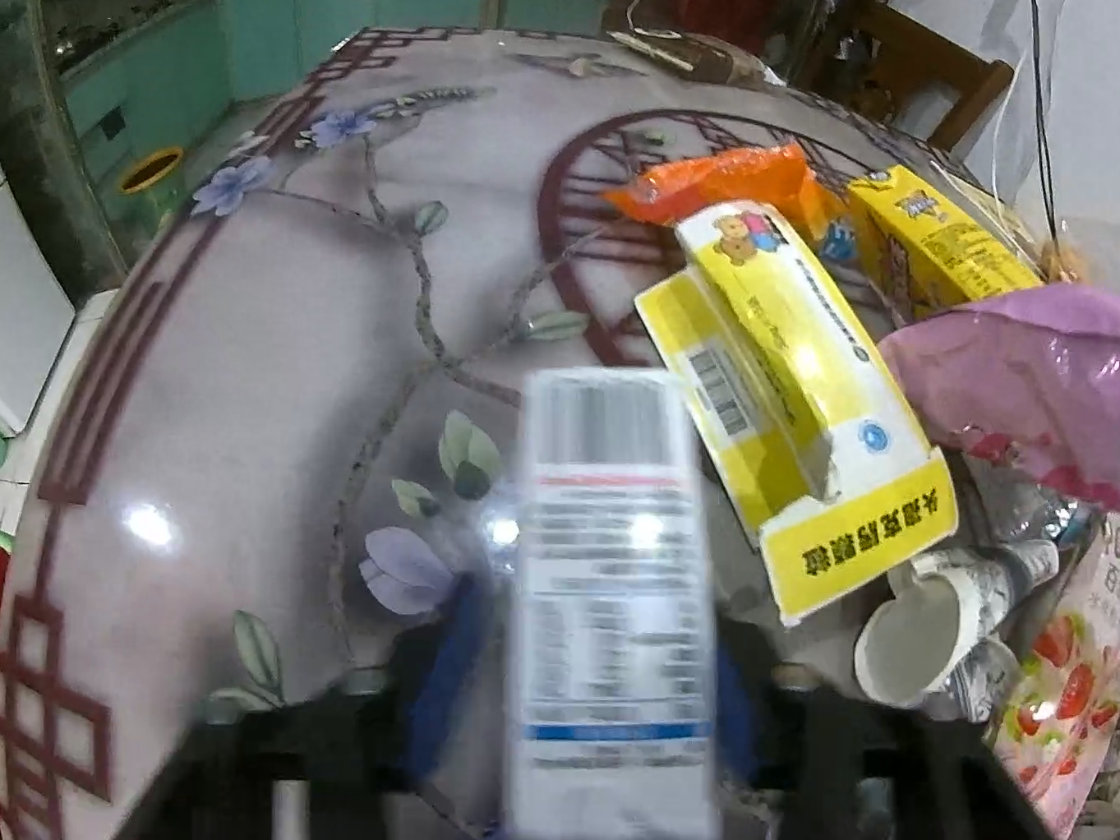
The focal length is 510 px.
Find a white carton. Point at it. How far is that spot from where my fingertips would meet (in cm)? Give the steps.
Where the fingertips would meet: at (583, 587), depth ≈ 13.1 cm
White carton: at (611, 597), depth ≈ 9.7 cm
Forward = object depth − fingertip depth = 9.7 − 13.1 = -3.4 cm
Right of the fingertips ≈ 0.6 cm
Down from the fingertips ≈ -0.7 cm
Total distance = √(forward² + right² + down²) = √((-3.4)² + 0.6² + (-0.7)²) = 3.5 cm
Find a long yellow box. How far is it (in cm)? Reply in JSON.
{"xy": [792, 399], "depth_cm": 14.9}
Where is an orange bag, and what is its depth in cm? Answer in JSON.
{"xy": [725, 177], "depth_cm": 18.7}
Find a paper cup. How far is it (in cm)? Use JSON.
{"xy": [906, 653], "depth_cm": 12.3}
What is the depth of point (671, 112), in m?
0.341
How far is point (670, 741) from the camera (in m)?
0.084
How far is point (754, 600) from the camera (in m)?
0.155
